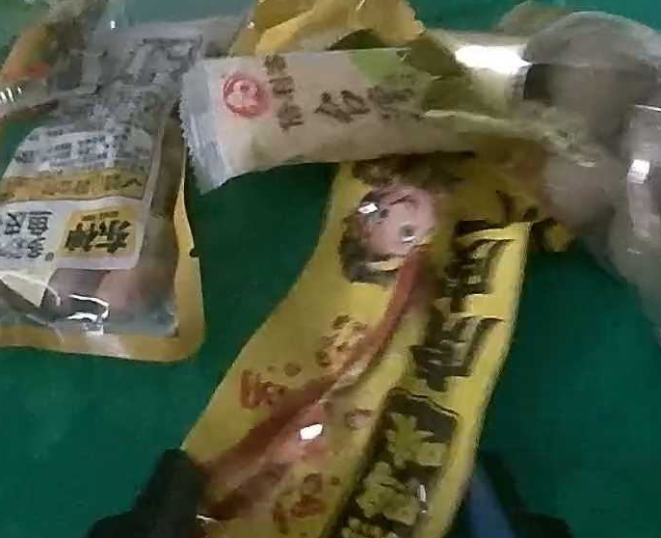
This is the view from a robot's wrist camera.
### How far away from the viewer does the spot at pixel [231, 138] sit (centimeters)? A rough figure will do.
That's 14 cm.

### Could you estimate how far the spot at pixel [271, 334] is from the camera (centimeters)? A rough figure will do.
13 cm from the camera.

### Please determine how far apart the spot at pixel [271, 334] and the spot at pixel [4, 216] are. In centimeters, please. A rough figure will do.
Estimated: 8 cm.

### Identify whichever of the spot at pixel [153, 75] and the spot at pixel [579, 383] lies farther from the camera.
The spot at pixel [153, 75] is more distant.

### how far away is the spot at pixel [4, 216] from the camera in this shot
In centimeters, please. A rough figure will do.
14 cm, roughly.

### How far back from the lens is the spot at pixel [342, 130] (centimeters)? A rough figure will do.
Looks like 15 cm.

